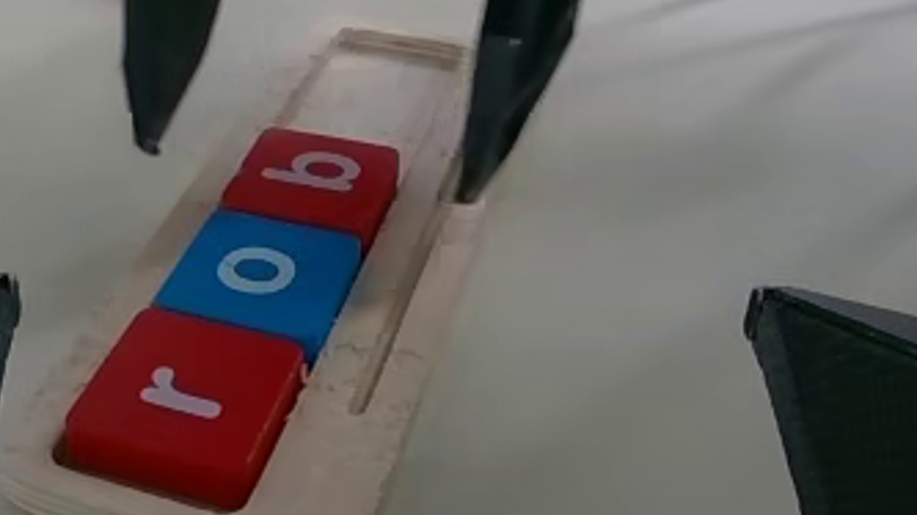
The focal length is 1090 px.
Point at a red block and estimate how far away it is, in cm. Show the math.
Location: (183, 411)
Edge pixels: (92, 379), (280, 432)
Apparent size = √((280 - 92)² + (432 - 379)²) = 195 px
Physical size ≈ 3.5 cm
Depth = focal length × physical size / apparent size = 1090 × 3.5 / 195 = 19.6 cm
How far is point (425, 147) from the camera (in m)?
0.27
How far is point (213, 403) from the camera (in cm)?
18.9
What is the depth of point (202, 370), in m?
0.20
